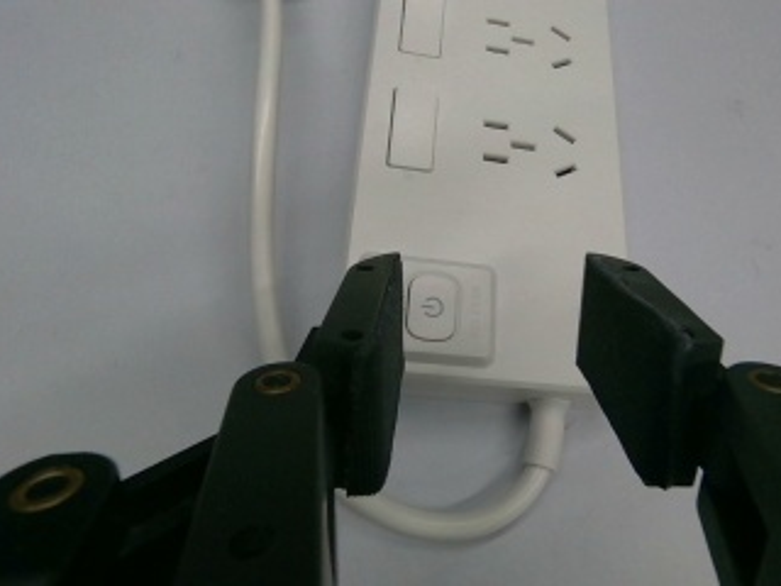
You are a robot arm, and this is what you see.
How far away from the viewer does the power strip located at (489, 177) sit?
Roughly 164 mm
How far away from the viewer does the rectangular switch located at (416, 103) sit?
Roughly 168 mm
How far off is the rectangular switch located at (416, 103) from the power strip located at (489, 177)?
Roughly 34 mm
